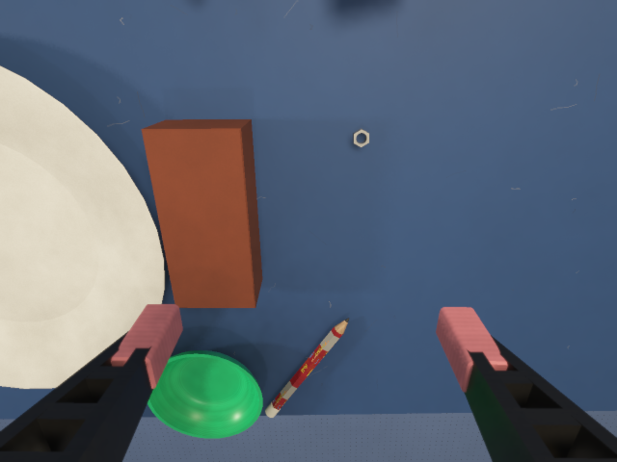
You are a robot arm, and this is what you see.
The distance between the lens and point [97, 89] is 8.8in.
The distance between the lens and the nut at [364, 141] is 9.1in.
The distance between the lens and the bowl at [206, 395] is 12.8in.
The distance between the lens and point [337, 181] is 9.7in.
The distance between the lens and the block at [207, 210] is 8.5in.
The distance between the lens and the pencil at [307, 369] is 11.9in.
